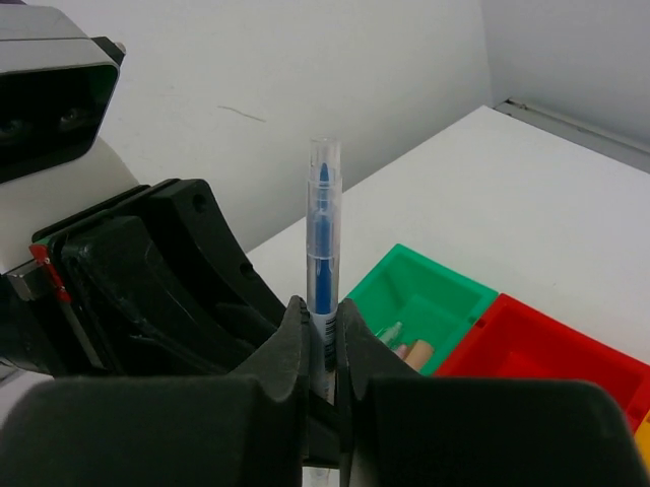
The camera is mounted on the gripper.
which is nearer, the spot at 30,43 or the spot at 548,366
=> The spot at 30,43
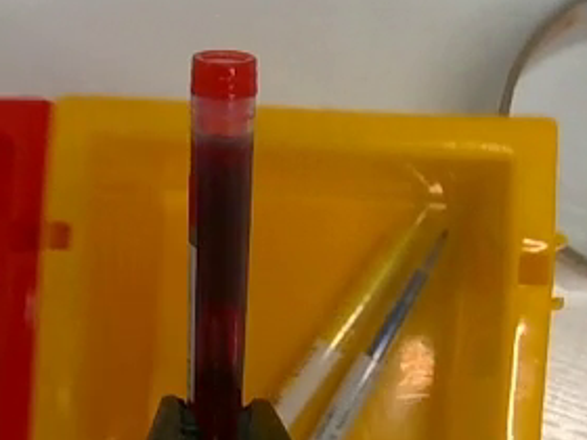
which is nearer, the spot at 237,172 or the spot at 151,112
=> The spot at 237,172
